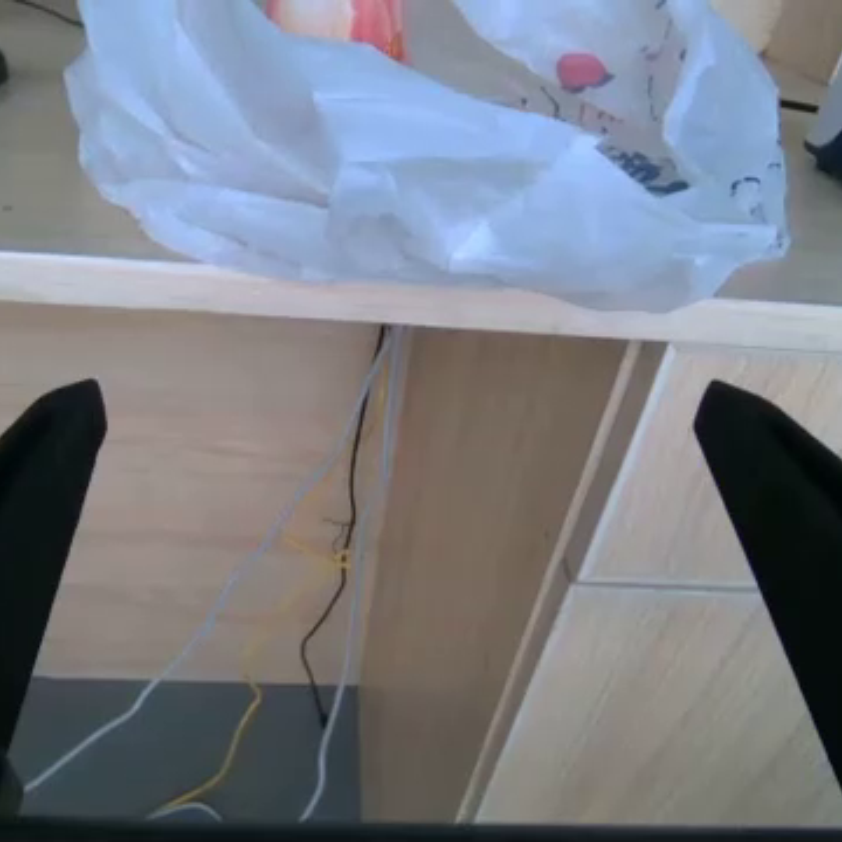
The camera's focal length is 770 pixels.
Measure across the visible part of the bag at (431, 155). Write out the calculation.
Actual size ≈ 28.6 cm
Opposite edges: (80, 155), (780, 155)
Size in pixels = 780 - 80 = 700 px
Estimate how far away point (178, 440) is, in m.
0.89
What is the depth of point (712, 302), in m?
0.27
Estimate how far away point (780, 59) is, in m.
0.64
